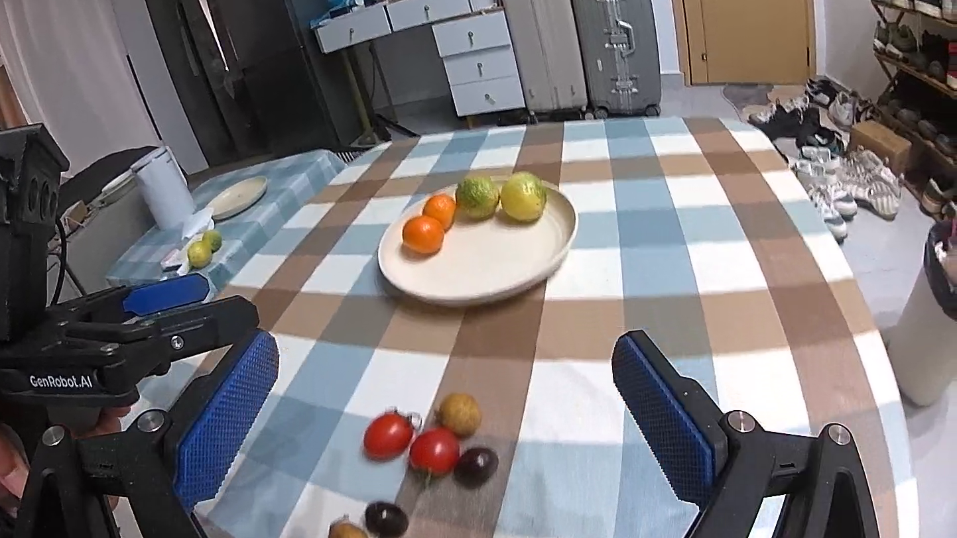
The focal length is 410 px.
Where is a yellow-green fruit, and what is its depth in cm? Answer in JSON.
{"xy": [524, 196], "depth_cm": 39.0}
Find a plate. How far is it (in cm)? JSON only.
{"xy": [487, 262], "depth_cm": 37.5}
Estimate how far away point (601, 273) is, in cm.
32.4
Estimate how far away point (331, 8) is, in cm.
199.7
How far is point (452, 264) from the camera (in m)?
0.38
